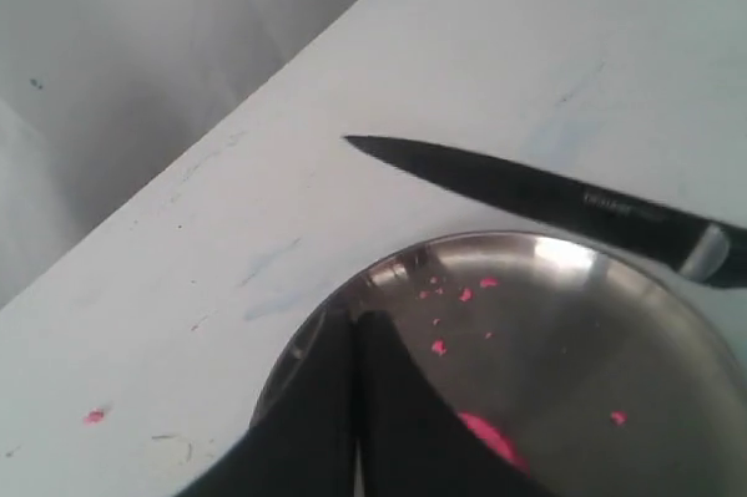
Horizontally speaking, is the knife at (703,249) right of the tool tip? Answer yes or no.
Yes

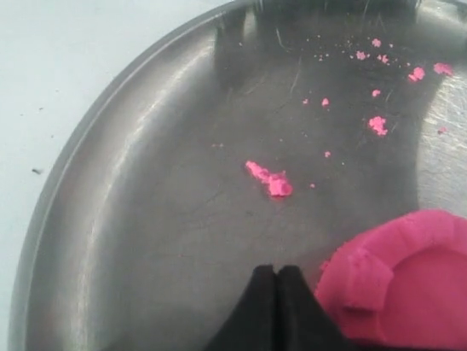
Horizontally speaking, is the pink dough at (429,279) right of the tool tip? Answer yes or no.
Yes

